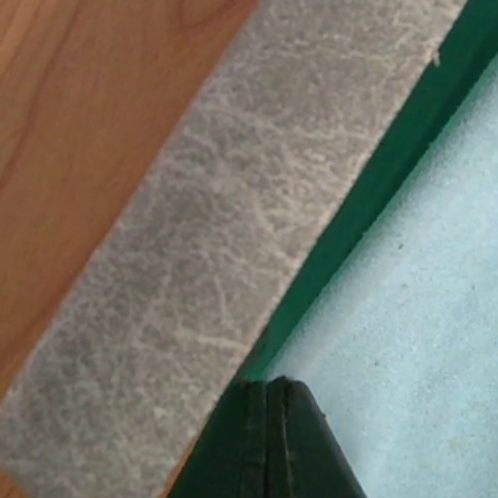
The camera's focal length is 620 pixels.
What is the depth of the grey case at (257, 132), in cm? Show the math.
Real size: about 1.6 cm
Edges: (197, 95), (347, 189)
Size in pixels = sqrt((347 - 197)^2 + (189 - 95)^2) = 177 px
Distance = focal length * real size / size in pixels = 620 * 1.6 / 177 = 5.6 cm
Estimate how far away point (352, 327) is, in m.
0.121
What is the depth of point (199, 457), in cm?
6.8
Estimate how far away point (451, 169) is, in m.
0.122
